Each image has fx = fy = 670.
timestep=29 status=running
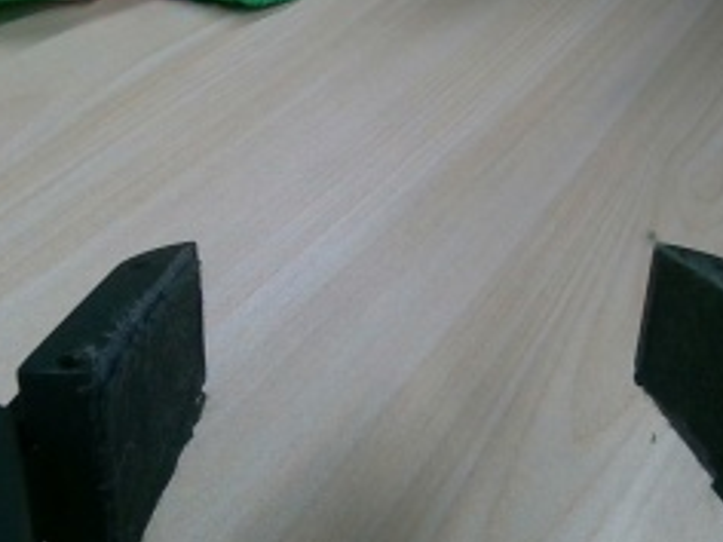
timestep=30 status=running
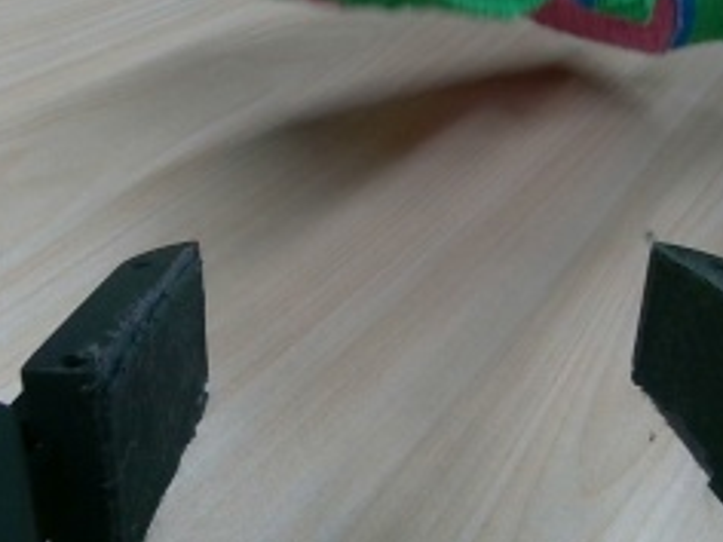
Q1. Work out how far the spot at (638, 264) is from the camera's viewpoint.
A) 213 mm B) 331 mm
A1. A

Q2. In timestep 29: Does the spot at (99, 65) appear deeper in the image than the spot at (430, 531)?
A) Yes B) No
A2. A

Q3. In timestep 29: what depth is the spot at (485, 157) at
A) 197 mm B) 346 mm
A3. A

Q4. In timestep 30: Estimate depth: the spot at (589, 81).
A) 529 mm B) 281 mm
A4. B

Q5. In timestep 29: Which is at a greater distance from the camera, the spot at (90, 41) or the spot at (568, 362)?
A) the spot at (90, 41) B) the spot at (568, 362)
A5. A

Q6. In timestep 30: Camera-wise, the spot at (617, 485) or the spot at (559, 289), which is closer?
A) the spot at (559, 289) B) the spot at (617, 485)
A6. B

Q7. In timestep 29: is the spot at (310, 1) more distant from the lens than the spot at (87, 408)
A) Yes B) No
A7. A

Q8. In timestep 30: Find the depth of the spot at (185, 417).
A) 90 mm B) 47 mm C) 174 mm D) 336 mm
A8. A

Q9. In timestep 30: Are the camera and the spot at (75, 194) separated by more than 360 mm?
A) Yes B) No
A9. B

